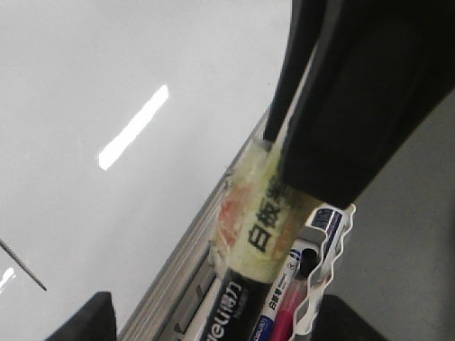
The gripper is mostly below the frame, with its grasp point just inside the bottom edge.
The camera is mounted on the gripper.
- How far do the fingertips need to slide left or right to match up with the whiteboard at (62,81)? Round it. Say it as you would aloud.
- Eight centimetres to the left
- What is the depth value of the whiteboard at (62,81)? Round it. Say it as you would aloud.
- Twenty-five centimetres
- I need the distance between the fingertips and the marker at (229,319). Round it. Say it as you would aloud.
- Two centimetres
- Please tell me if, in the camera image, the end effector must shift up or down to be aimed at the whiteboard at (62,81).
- Up
